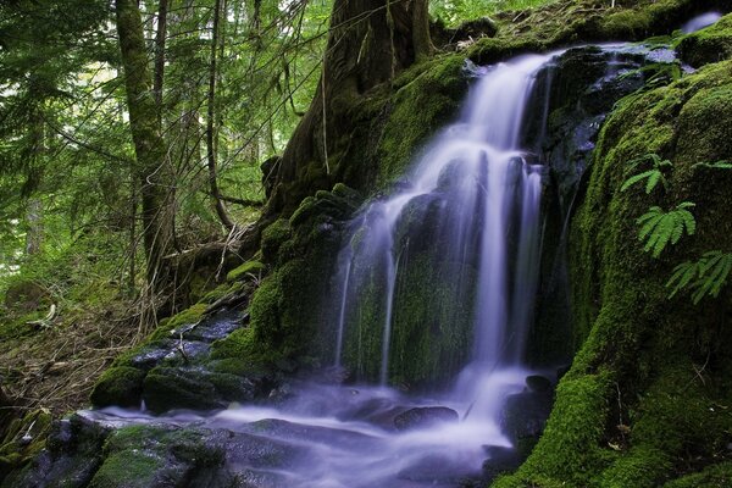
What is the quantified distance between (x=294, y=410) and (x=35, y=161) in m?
4.73

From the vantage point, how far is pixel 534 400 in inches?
137

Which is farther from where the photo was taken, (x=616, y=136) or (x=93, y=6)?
(x=93, y=6)

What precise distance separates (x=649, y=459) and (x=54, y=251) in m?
12.5

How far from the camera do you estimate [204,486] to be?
3131 millimetres

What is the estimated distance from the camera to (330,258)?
5055 mm

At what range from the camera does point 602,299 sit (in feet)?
10.2

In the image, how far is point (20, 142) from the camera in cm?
583

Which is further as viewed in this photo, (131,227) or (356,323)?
(131,227)

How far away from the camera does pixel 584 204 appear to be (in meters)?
3.74

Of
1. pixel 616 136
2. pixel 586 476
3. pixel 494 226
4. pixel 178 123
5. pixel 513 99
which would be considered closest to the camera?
pixel 586 476

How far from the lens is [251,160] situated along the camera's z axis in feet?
29.7

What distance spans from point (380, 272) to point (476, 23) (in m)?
4.60

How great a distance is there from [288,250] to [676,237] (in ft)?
12.0

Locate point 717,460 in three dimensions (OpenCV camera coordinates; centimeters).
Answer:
(142, 88, 214)

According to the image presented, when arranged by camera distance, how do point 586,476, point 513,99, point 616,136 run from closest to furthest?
point 586,476 < point 616,136 < point 513,99

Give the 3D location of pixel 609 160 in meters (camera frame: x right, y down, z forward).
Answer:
(1.54, -0.53, 3.36)

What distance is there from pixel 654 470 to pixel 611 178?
177cm

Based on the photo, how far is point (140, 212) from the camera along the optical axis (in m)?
7.64

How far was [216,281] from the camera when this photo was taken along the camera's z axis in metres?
6.97

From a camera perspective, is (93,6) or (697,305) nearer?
(697,305)

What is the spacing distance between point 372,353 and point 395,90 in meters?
3.49

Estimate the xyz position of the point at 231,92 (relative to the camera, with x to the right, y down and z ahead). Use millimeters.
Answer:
(-1291, -1454, 5070)
